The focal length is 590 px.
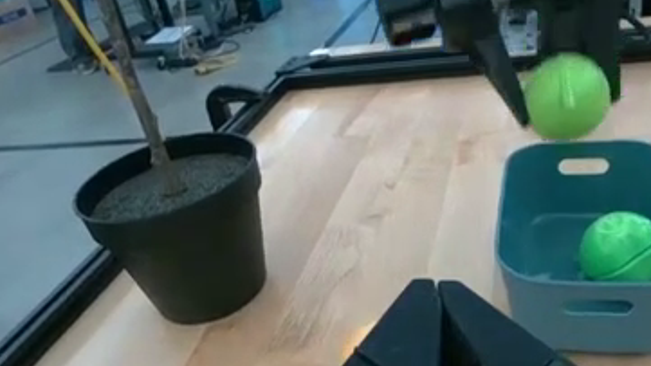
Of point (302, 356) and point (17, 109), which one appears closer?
point (302, 356)

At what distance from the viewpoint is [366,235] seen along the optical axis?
0.46m

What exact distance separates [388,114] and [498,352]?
606 millimetres

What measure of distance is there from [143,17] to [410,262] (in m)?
4.74

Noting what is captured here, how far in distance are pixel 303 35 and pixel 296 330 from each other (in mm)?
4007

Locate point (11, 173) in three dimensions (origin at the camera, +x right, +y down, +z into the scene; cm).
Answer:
(-159.1, -4.1, 315.6)

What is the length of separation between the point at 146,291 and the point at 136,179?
0.08 m

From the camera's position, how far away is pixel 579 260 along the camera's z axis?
340 mm

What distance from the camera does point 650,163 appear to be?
368 millimetres

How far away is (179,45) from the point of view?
4180 mm

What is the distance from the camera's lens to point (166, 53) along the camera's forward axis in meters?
4.24

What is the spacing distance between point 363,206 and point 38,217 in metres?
2.47

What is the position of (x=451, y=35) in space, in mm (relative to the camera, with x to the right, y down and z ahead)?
(74, -86, 339)

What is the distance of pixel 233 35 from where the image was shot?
15.175 feet

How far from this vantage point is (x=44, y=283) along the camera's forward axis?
2.13 m

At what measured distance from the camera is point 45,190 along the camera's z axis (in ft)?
9.42

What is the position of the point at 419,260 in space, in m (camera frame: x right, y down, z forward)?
(0.069, 0.056, 0.417)

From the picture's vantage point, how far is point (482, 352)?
0.07m

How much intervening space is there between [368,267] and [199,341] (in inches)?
5.00

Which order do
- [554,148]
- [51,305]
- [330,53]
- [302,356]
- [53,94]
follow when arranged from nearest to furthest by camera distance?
1. [302,356]
2. [554,148]
3. [51,305]
4. [330,53]
5. [53,94]

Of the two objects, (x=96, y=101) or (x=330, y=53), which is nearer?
(x=330, y=53)

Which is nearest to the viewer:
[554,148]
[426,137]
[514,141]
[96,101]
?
[554,148]

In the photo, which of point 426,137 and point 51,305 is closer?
point 51,305
